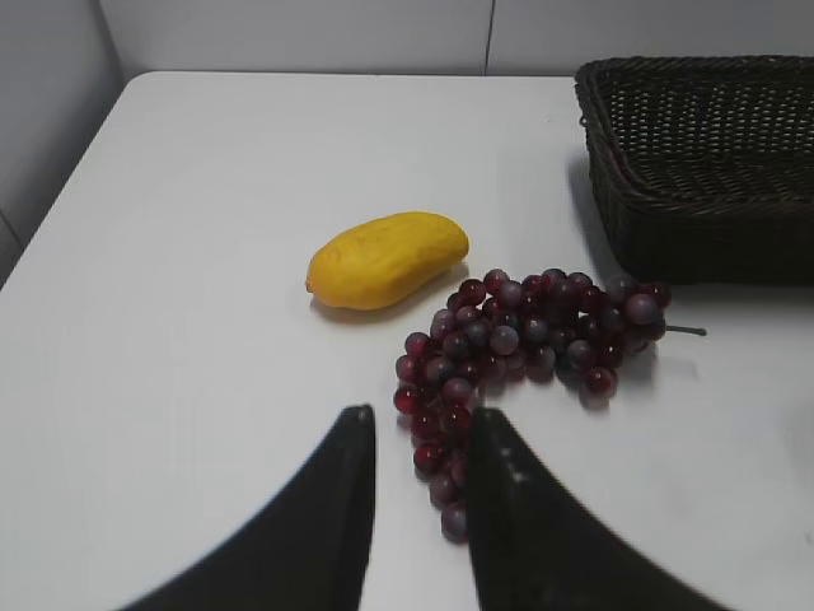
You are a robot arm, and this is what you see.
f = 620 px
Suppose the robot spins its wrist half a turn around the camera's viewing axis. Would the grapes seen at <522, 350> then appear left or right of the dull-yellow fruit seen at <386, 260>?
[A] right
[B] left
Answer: B
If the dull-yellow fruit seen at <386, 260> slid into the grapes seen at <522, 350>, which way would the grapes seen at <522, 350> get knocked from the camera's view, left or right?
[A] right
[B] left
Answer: A
